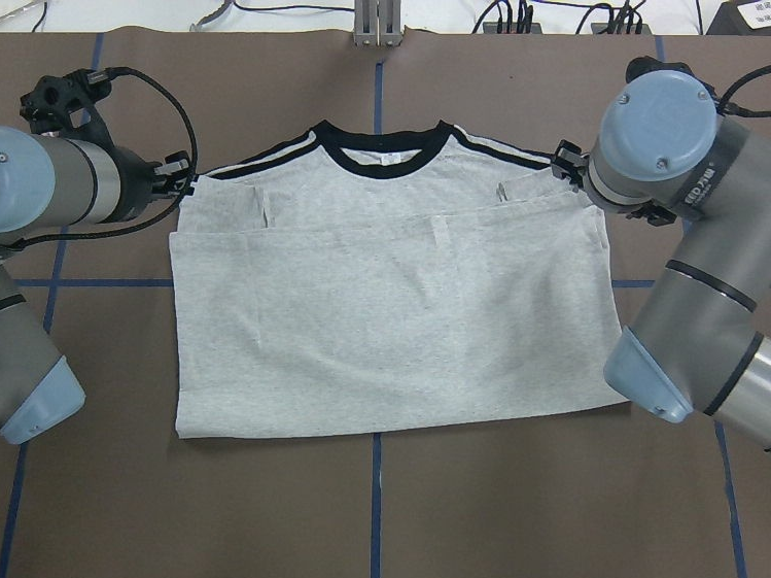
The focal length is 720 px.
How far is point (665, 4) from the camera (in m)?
1.207
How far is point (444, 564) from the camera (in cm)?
78.3
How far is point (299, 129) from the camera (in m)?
0.982
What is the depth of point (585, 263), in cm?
88.8
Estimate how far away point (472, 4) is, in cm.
119.7
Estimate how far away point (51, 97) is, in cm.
66.2
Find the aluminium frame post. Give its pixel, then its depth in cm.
(376, 23), 99.2 cm
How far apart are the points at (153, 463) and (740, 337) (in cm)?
61.5
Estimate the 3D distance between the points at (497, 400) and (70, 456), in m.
0.491
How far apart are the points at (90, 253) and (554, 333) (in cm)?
58.4
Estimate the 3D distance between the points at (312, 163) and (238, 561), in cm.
51.6
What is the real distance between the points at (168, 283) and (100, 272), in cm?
8.8
